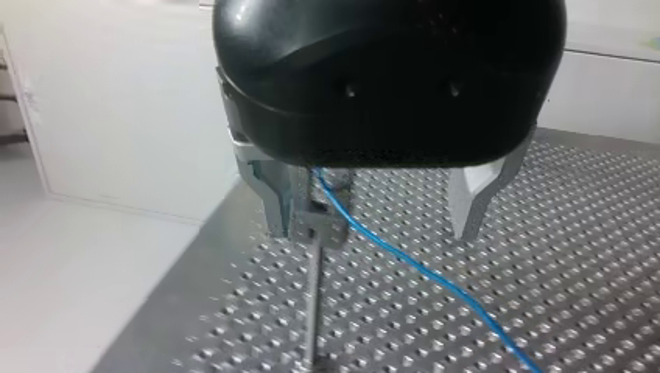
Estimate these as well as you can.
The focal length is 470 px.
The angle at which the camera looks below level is 30 deg.
